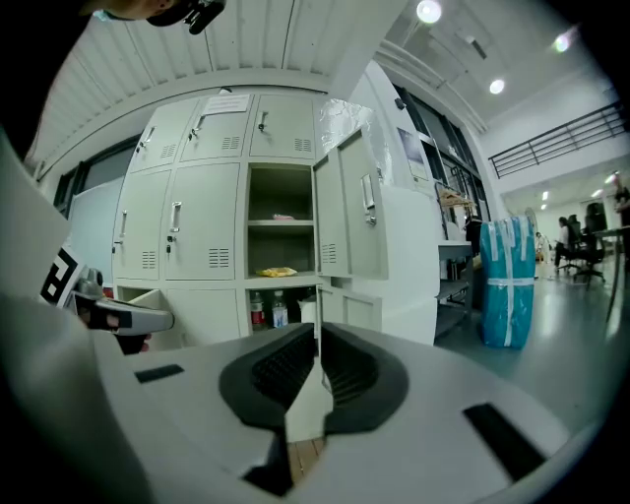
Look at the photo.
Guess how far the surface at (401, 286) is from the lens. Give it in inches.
20.0

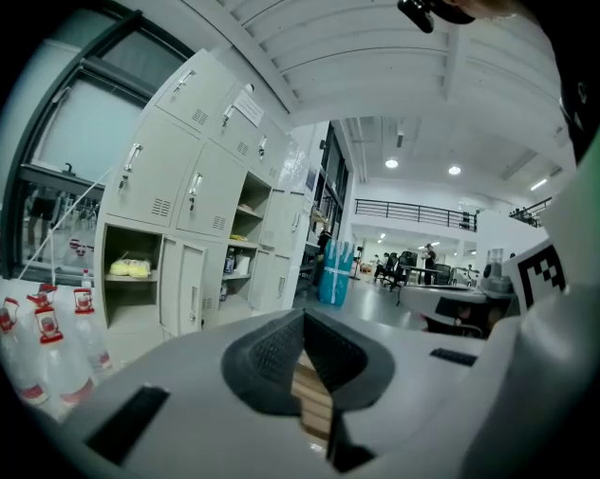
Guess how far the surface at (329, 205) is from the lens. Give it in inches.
173.9

